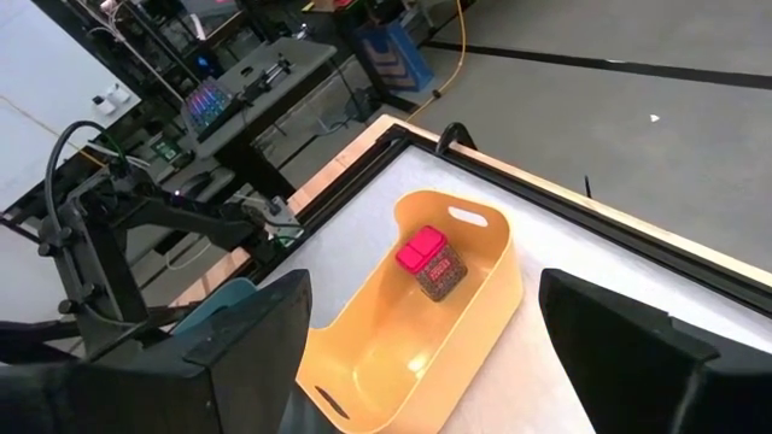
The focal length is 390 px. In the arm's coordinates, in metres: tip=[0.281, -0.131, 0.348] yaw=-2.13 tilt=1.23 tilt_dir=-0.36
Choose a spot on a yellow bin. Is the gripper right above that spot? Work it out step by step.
Yellow bin: pixel (392, 362)
Spot straight below the gripper: below the picture
Gap right in the picture: about -0.197 m
Gap up in the picture: about 0.179 m
Picture right, in the arm's axes = (cos(yaw), sin(yaw)) = (cos(-2.13), sin(-2.13)) = (-0.531, -0.848)
Picture up, in the arm's axes = (-sin(yaw), cos(yaw)) = (0.848, -0.531)
Move = gap right * picture right + gap up * picture up = -0.197 * (-0.531, -0.848) + 0.179 * (0.848, -0.531) = (0.256, 0.072) m
Target = tip + move = (0.281, -0.131) + (0.256, 0.072) = (0.537, -0.059) m
Length of the move = sqrt(0.256^2 + 0.072^2) = 0.266 m
Lined up (within 0.02 m)? 0.266 >= 0.02, so no
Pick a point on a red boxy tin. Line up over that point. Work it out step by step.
Red boxy tin: pixel (427, 257)
Spot straight below the gripper: below the picture
Gap right in the picture: about -0.103 m
Gap up in the picture: about 0.257 m
Picture right, in the arm's axes = (cos(yaw), sin(yaw)) = (cos(-2.13), sin(-2.13)) = (-0.531, -0.848)
Picture up, in the arm's axes = (-sin(yaw), cos(yaw)) = (0.848, -0.531)
Move = gap right * picture right + gap up * picture up = -0.103 * (-0.531, -0.848) + 0.257 * (0.848, -0.531) = (0.273, -0.049) m
Target = tip + move = (0.281, -0.131) + (0.273, -0.049) = (0.554, -0.180) m
Length of the move = sqrt(0.273^2 + (-0.049)^2) = 0.277 m
Lined up before the move (within 0.02 m)? 0.277 >= 0.02, so no
